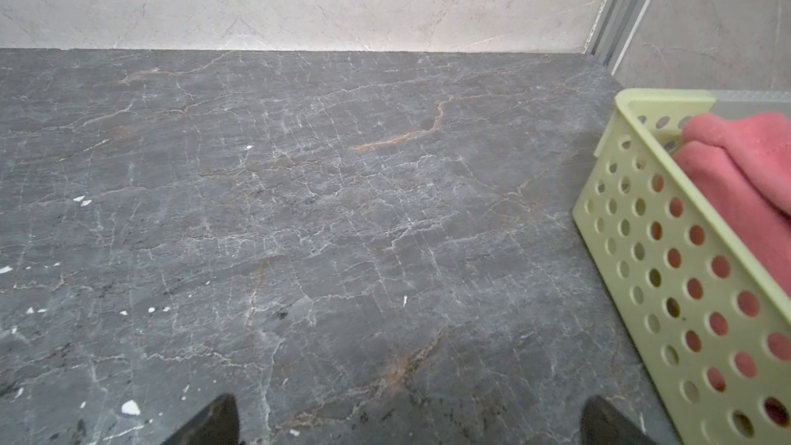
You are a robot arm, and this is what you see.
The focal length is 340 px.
**to avoid bumping into the pink cloth located at (759, 190), should the gripper go left or right?**
left

**Straight-line from the fingertips, is the pale green basket located at (784, 421) further than 8 centimeters away? Answer yes or no.**
yes

**Gripper should back off from the pink cloth located at (759, 190). Down or up in the image?**
down

